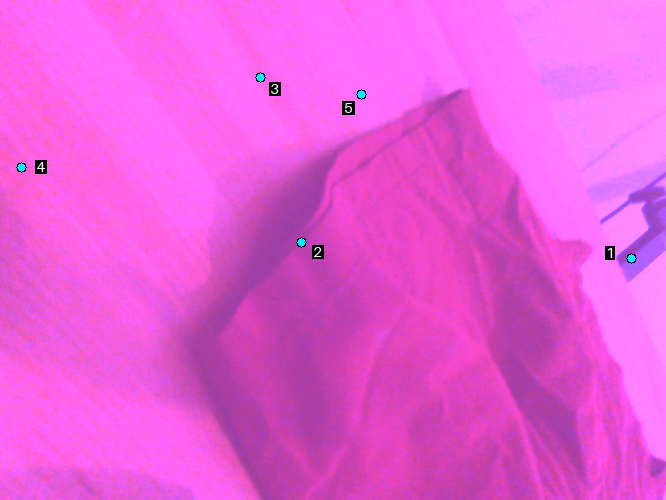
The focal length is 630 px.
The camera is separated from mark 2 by 19.8 centimetres.
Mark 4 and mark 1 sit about 70.8 centimetres from each other.
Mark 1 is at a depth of 71.8 centimetres.
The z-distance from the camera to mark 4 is 13.9 centimetres.
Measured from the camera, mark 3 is 22.0 centimetres away.
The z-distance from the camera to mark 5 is 27.8 centimetres.
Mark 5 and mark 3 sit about 7.0 centimetres from each other.
